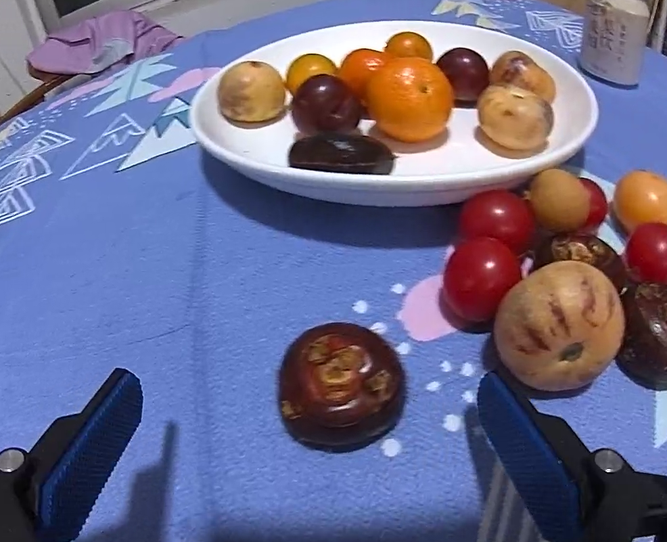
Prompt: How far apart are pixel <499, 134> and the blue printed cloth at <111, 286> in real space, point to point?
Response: 21.5 cm.

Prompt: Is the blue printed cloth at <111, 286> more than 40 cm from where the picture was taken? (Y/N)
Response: N.

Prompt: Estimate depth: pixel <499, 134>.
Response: 19.9 cm.

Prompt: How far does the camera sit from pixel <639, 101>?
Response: 26.5 cm.

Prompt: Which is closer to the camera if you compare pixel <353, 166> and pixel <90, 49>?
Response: Pixel <353, 166>.

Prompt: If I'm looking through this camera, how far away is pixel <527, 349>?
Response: 11.4 cm.

